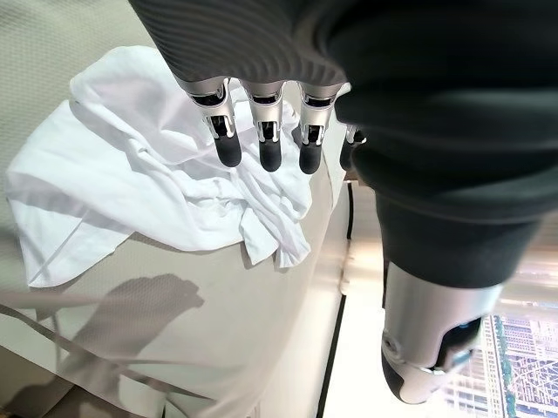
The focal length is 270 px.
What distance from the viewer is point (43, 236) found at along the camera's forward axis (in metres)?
0.223

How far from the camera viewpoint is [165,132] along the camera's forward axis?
0.733ft

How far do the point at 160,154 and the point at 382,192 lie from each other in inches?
8.88

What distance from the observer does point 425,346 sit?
0.075m

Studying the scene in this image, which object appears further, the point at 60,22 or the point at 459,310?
the point at 60,22

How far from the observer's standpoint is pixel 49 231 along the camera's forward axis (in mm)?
221

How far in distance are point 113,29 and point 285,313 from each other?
0.468m

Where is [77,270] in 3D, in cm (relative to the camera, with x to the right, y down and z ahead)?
(-18.8, 3.6, 23.9)

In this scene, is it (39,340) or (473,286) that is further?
(39,340)

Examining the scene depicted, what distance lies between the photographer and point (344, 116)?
0.062 meters

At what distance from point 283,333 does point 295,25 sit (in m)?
0.544

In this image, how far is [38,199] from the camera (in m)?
0.209

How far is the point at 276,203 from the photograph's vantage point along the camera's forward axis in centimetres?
38.1

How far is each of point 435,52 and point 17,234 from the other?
30.6 cm

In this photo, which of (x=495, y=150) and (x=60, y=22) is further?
(x=60, y=22)

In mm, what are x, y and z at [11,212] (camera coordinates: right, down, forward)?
(-219, -14, 210)

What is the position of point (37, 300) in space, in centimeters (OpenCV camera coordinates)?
(-25.5, 7.2, 27.2)

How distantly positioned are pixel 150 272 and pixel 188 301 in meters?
0.071

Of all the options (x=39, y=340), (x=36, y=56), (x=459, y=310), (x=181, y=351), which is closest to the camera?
(x=459, y=310)

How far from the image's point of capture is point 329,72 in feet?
0.261

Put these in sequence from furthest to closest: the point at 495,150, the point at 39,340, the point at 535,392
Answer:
the point at 535,392 > the point at 39,340 > the point at 495,150

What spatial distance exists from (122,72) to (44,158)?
0.087m

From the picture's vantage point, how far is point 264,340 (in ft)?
1.592
